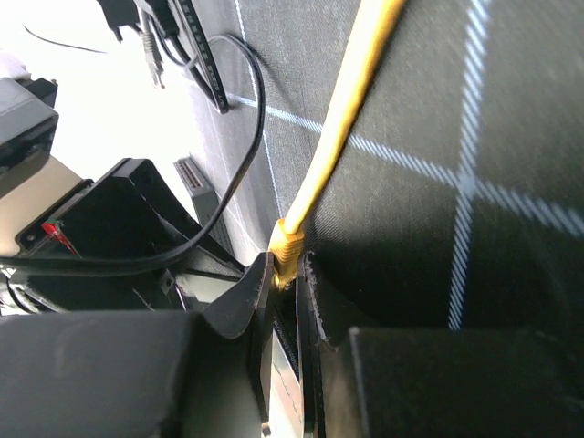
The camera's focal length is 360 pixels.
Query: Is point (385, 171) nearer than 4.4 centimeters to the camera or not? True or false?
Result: False.
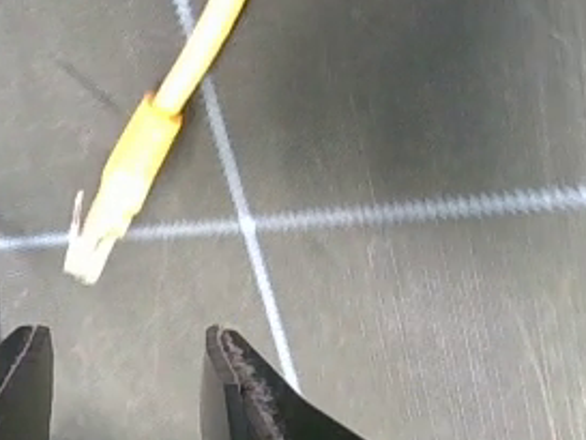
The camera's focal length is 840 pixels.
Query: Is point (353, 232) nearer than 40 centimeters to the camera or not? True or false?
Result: True.
